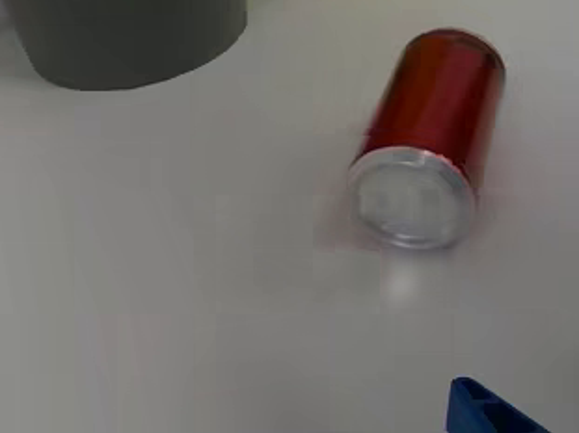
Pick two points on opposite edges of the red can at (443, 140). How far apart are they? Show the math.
Actual size: about 4.7 cm
Edge pixels: (371, 124), (486, 150)
Size in pixels = sqrt((486 - 371)^2 + (150 - 124)^2) = 118 px
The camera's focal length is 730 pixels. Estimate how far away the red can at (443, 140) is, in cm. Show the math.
Depth = focal length * actual size / size in pixels = 730 * 4.7 / 118 = 29.1 cm
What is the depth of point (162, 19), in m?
0.436
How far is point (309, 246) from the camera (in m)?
0.321
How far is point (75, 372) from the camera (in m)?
0.288
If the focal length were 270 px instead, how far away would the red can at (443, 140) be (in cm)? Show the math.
Depth = focal length * actual size / size in pixels = 270 * 4.7 / 118 = 10.8 cm
